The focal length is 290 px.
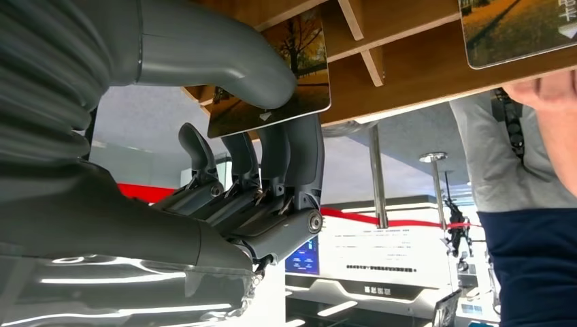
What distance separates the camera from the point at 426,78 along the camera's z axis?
0.423ft

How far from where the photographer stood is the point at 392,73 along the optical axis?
0.137 meters

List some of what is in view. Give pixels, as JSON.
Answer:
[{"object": "card", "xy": [310, 92]}]

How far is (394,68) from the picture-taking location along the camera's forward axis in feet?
0.450

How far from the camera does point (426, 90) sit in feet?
0.419

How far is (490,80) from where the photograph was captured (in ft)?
0.379

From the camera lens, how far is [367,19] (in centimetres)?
11.3

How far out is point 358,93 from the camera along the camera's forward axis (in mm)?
144
